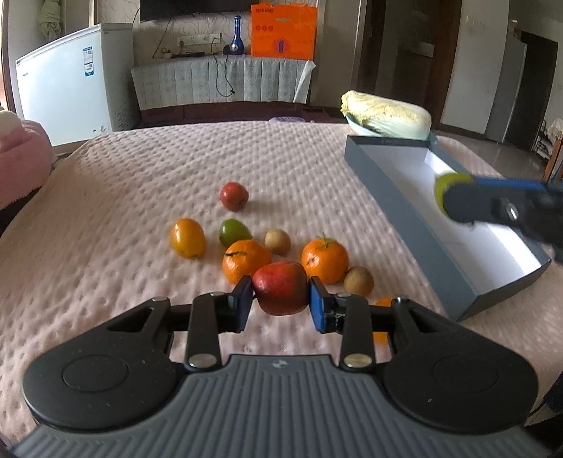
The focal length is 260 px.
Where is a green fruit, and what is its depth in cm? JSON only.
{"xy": [233, 231], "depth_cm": 23.7}
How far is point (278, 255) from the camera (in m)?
0.242
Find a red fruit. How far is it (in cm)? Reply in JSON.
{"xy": [280, 283], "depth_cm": 13.8}
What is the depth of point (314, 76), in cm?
191.0
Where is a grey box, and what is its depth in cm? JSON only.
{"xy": [475, 266], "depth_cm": 23.5}
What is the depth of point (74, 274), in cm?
19.7
